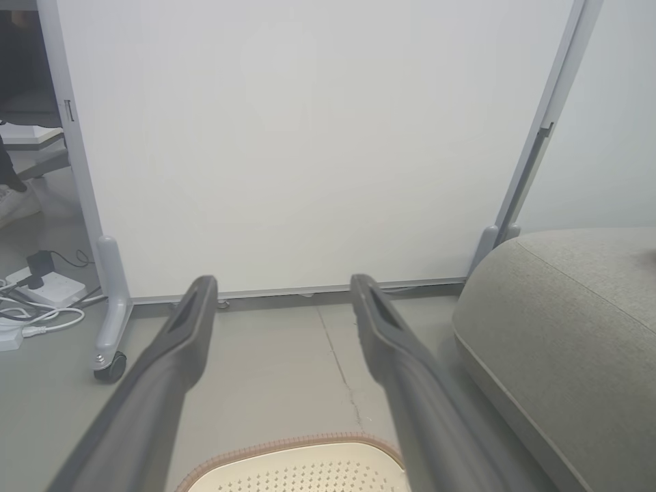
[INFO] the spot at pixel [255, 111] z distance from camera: 593 mm
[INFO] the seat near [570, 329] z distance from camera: 481 mm
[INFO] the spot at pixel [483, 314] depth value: 628 mm
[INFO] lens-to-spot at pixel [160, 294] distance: 730 mm
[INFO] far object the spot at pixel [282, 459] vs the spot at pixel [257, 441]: the spot at pixel [257, 441]
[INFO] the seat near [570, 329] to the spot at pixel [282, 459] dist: 415 mm
